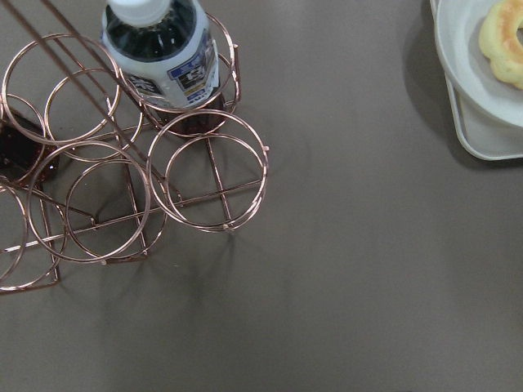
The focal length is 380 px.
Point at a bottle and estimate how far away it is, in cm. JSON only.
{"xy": [160, 42], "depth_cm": 21.1}
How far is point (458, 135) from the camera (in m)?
0.389
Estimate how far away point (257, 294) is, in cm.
37.3
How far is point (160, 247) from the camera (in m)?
0.376
